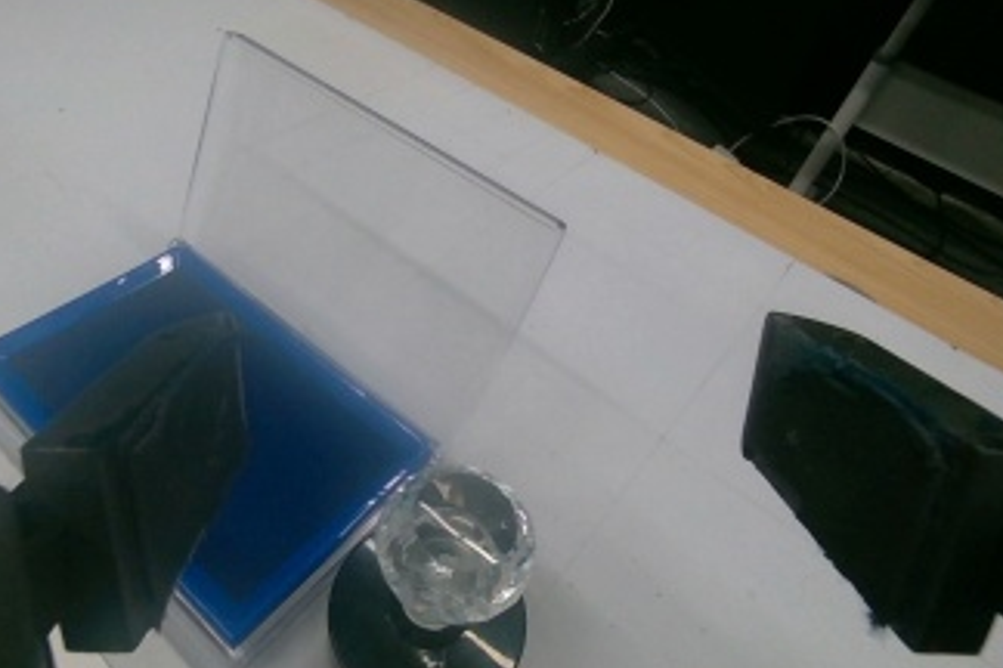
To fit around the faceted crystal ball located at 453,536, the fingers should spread 3 cm.
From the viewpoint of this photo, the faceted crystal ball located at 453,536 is 14 cm away.
